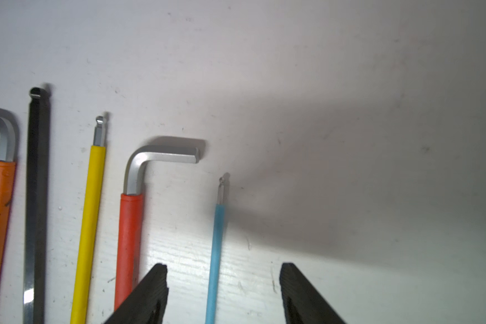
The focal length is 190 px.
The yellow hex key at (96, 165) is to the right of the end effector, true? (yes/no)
No.

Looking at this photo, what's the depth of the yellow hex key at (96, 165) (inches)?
Roughly 5.3 inches from the viewpoint.

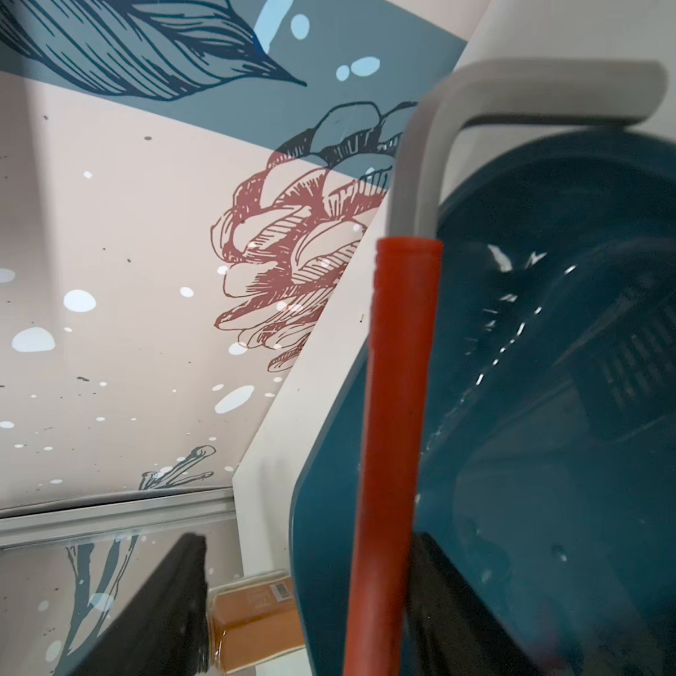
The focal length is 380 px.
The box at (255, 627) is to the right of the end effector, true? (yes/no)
No.

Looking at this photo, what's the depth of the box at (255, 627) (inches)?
Roughly 12.2 inches from the viewpoint.

